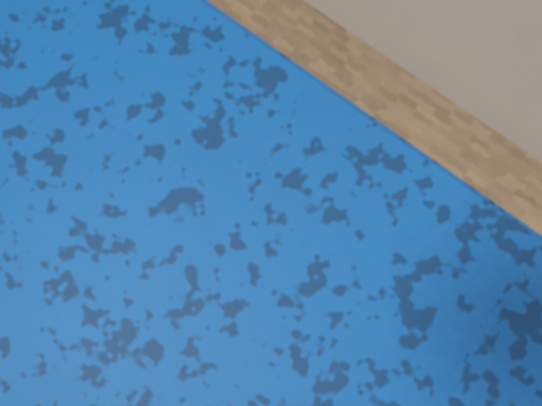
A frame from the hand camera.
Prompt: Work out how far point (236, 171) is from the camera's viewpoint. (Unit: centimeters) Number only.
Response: 19.2

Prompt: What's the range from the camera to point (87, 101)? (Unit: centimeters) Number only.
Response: 19.8

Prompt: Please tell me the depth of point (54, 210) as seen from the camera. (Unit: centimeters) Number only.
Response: 19.1

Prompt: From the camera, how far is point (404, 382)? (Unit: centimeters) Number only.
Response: 17.8

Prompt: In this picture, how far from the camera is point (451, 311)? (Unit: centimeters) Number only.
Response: 18.2

